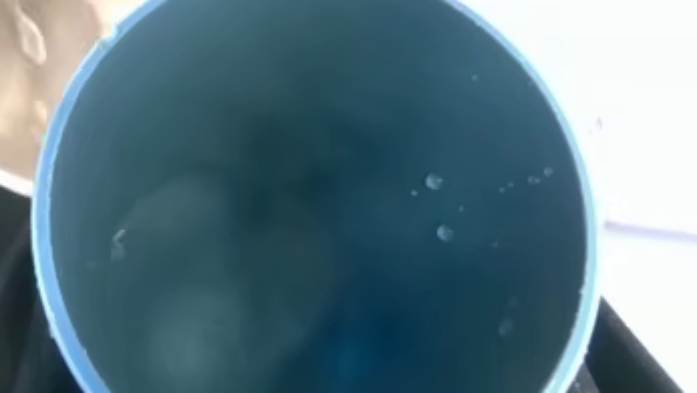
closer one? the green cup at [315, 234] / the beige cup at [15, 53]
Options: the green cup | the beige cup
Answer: the green cup
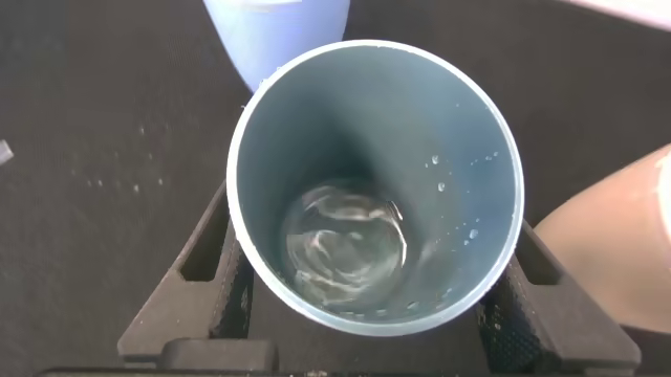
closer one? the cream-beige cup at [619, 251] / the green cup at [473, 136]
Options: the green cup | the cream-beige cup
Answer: the green cup
